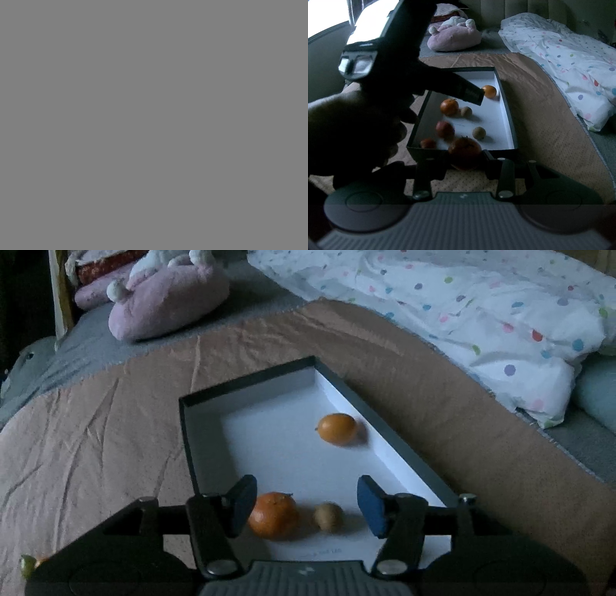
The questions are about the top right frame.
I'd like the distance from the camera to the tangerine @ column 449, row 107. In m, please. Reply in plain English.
0.303 m, roughly.
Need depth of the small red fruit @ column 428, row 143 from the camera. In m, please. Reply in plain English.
About 0.231 m.
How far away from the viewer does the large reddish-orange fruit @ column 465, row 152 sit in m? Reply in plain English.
About 0.133 m from the camera.
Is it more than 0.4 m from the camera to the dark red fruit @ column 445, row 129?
No
